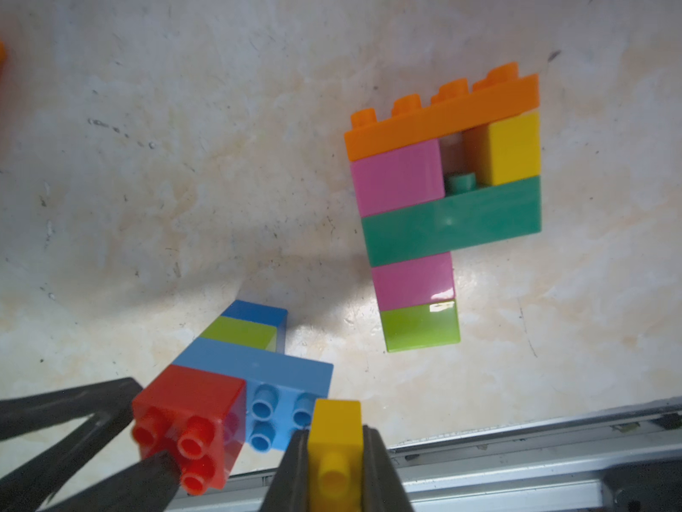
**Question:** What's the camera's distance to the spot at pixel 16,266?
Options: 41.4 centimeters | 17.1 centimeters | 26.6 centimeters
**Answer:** 17.1 centimeters

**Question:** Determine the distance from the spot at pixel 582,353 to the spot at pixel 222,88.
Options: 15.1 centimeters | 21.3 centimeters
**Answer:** 21.3 centimeters

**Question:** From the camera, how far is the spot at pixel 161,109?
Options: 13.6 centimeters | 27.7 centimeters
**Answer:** 13.6 centimeters

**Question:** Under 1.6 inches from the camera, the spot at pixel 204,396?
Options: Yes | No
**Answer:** No

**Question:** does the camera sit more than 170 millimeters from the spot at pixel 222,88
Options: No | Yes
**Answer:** No

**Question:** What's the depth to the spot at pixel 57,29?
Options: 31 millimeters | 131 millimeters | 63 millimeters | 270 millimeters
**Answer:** 131 millimeters

